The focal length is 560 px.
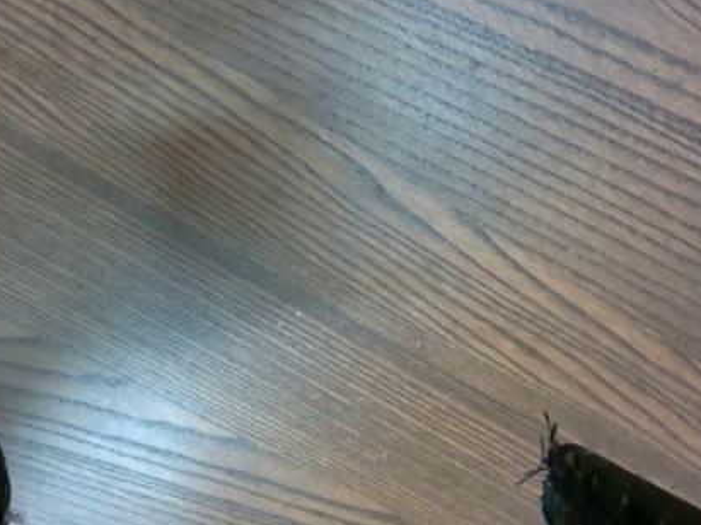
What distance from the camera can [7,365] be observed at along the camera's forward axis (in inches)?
10.56

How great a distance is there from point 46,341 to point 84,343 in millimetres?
19

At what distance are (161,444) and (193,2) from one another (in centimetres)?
22.4

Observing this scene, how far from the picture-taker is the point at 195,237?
0.864 ft

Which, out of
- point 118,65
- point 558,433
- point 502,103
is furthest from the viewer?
point 558,433

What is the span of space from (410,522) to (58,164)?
10.82 inches

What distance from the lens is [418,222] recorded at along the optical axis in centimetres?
27.7

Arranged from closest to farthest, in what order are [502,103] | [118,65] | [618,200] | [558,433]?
[118,65] < [502,103] < [618,200] < [558,433]

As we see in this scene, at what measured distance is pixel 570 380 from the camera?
0.313 m

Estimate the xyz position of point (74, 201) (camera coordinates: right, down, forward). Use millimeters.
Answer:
(-132, -29, 250)

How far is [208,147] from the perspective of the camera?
253mm

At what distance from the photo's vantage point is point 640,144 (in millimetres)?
281

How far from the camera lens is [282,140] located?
25.7 cm

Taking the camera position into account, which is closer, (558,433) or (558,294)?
(558,294)

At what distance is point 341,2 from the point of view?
0.244 metres

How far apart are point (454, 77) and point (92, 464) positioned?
275 mm

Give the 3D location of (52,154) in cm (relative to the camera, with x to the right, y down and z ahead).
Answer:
(-13.9, -5.1, 24.3)

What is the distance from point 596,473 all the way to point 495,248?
0.681ft

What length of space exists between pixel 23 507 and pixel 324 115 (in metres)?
0.275

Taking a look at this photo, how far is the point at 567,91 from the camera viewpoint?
269 mm

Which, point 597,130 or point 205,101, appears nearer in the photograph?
point 205,101

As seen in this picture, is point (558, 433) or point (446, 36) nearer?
point (446, 36)

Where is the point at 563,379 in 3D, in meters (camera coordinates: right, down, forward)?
(0.113, 0.063, 0.313)
